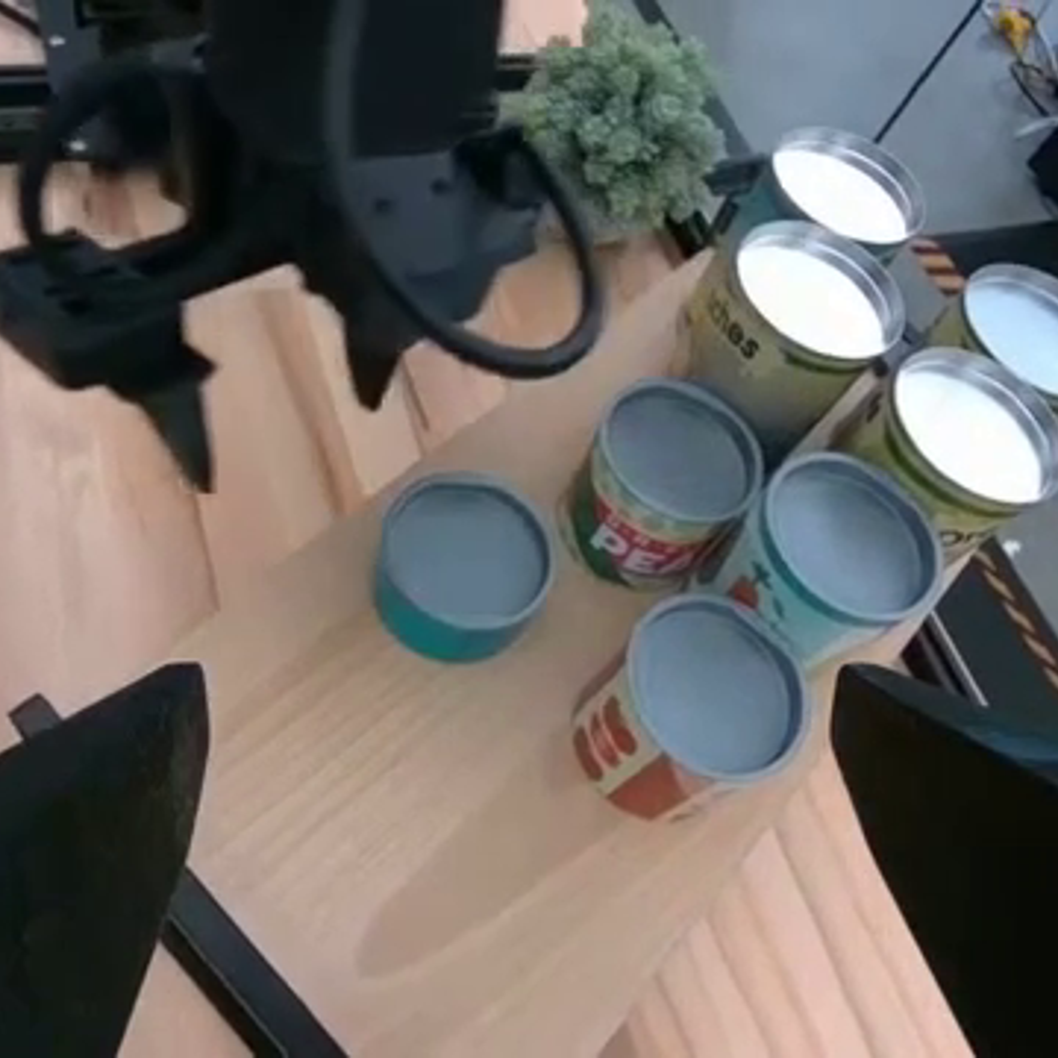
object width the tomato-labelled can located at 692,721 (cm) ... 5.6
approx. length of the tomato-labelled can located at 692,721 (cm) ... 8.0
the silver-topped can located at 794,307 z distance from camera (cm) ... 35.0
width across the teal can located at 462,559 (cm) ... 6.6
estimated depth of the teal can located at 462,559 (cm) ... 34.9
